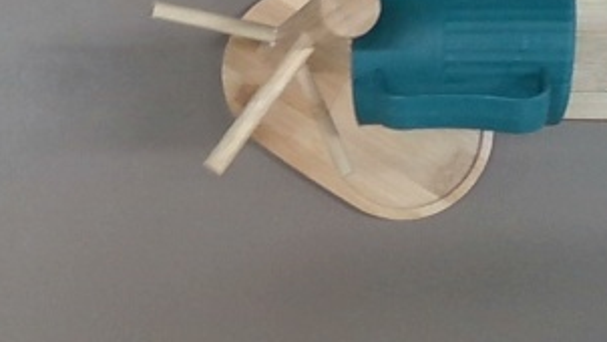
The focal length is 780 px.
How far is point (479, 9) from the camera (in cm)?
34.6
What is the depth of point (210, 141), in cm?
60.4
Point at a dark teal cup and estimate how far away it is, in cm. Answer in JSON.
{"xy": [471, 47], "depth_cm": 34.6}
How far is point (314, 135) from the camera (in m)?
0.593
